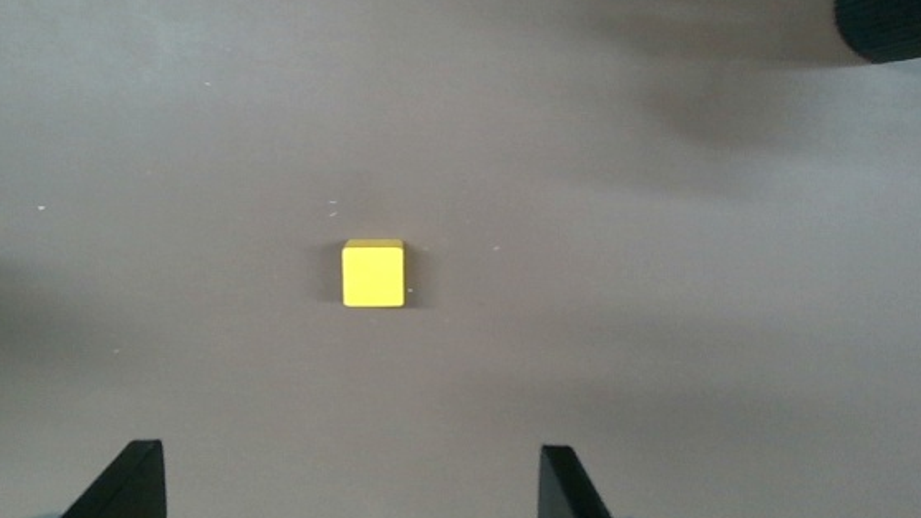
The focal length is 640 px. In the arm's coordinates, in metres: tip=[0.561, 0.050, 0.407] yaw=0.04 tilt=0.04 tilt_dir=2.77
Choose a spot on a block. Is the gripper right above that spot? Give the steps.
Block: pixel (375, 274)
Spot straight below the gripper: (399, 256)
Gap right in the image ≈ -0.020 m
Gap up in the image ≈ -0.015 m
Image right, in the arm's axes = (cos(yaw), sin(yaw)) = (cos(0.04), sin(0.04)) = (0.999, 0.040)
Image up, in the arm's axes = (-sin(yaw), cos(yaw)) = (-0.040, 0.999)
Move = gap right · image right + gap up · image up = -0.020 · (0.999, 0.040) + (-0.015) · (-0.040, 0.999) = (-0.019, -0.016) m
New position = tip + move = (0.561, 0.050) + (-0.019, -0.016) = (0.542, 0.034) m
Length of the move = √((-0.019)² + (-0.016)²) = 0.025 m
Lined up (within 0.02 m)? 0.025 ≥ 0.02, so no
